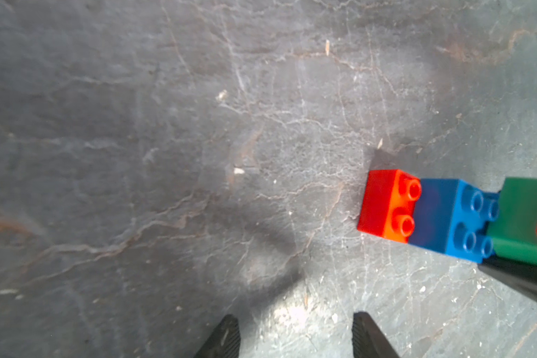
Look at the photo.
The side of the gripper that the red lego brick at 393,188 is on is the right.
To land the fingertips on the blue lego brick at 454,212, translate the gripper 7.0cm to the right, 3.6cm up and 2.5cm forward.
To be in line with the green brick at 511,232, the fingertips should slide 9.6cm to the right.
